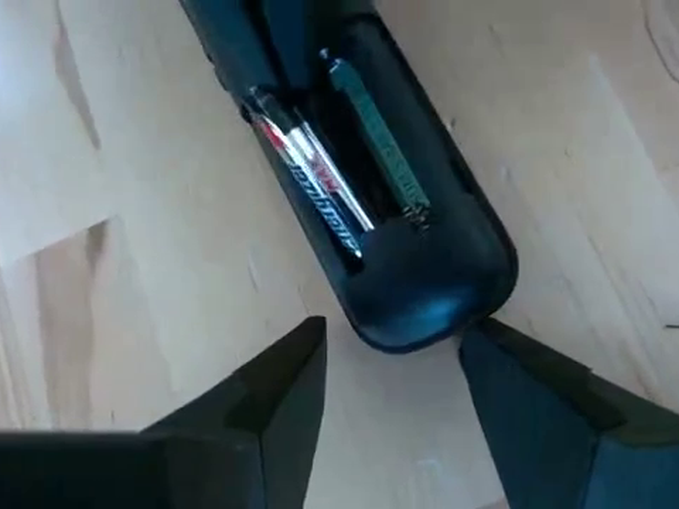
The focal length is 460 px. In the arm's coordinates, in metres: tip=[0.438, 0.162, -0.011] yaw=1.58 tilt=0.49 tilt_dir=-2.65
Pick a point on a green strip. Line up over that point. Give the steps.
Green strip: at (382, 142)
Going straight down, the gripper lands at: (404, 334)
Gap right in the picture: about -0.002 m
Gap up in the picture: about 0.041 m
Picture right, in the arm's axes = (cos(yaw), sin(yaw)) = (cos(1.58), sin(1.58)) = (-0.009, 1.000)
Picture up, in the arm's axes = (-sin(yaw), cos(yaw)) = (-1.000, -0.009)
Move = gap right * picture right + gap up * picture up = -0.002 * (-0.009, 1.000) + 0.041 * (-1.000, -0.009) = (-0.041, -0.002) m
Target = tip + move = (0.438, 0.162) + (-0.041, -0.002) = (0.397, 0.160) m
Distance to move = sqrt((-0.041)^2 + (-0.002)^2) = 0.041 m
Lined up to begin with (within 0.02 m)? 0.041 >= 0.02, so no
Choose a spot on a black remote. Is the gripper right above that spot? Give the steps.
Black remote: at (375, 168)
Going straight down, the gripper lands at: (404, 334)
Gap right in the picture: about -0.003 m
Gap up in the picture: about 0.036 m
Picture right, in the arm's axes = (cos(yaw), sin(yaw)) = (cos(1.58), sin(1.58)) = (-0.009, 1.000)
Picture up, in the arm's axes = (-sin(yaw), cos(yaw)) = (-1.000, -0.009)
Move = gap right * picture right + gap up * picture up = -0.003 * (-0.009, 1.000) + 0.036 * (-1.000, -0.009) = (-0.036, -0.003) m
Target = tip + move = (0.438, 0.162) + (-0.036, -0.003) = (0.402, 0.159) m
Distance to move = sqrt((-0.036)^2 + (-0.003)^2) = 0.036 m
Lined up (within 0.02 m)? 0.036 >= 0.02, so no
